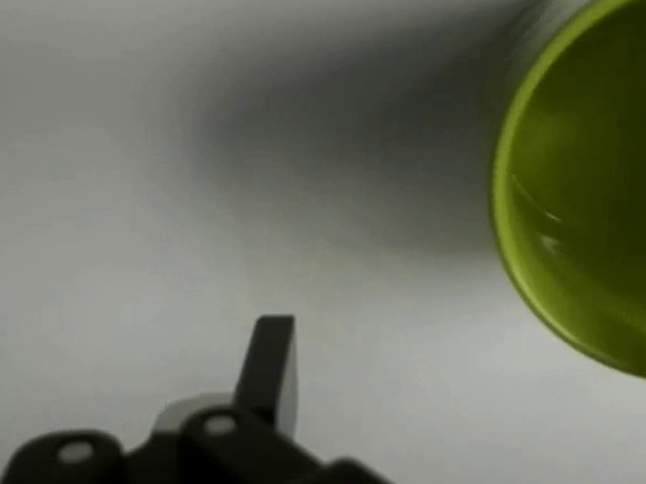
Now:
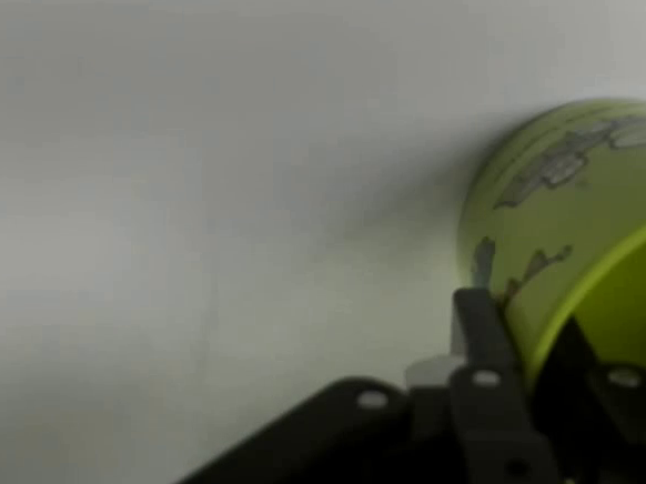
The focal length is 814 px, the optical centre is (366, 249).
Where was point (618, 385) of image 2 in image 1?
on the gripper
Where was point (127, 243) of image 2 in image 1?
out of view
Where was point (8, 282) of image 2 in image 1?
out of view
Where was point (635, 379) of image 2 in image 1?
on the gripper
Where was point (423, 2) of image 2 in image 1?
out of view
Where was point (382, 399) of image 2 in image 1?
on the gripper
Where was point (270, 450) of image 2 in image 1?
on the gripper
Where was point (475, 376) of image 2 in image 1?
on the gripper
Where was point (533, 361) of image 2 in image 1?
on the gripper
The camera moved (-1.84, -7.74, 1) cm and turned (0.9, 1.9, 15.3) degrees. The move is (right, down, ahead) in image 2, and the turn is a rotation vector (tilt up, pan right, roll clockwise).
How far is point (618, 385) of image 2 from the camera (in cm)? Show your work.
In image 1: it moves with the camera, so can't triangulate
Depth by eye ≈ 12.6 cm
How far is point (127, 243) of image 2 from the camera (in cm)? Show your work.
In image 1: out of view, so can't triangulate
Depth by eye ≈ 23.0 cm
